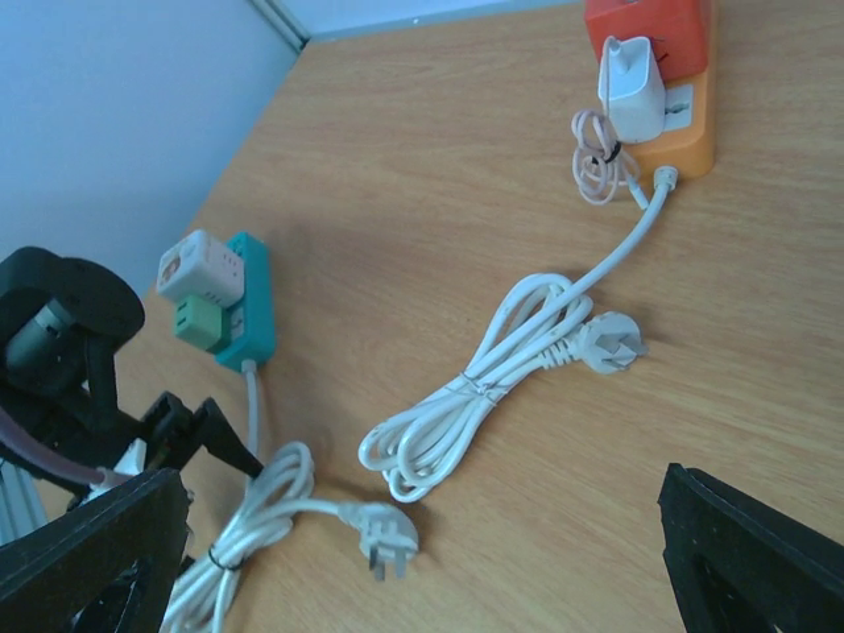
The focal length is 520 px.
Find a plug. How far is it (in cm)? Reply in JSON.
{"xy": [388, 530], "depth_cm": 30.8}
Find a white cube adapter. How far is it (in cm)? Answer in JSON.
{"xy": [201, 267], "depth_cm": 46.2}
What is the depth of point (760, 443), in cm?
24.3
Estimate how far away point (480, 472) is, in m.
0.316
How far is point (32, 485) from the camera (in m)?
0.639
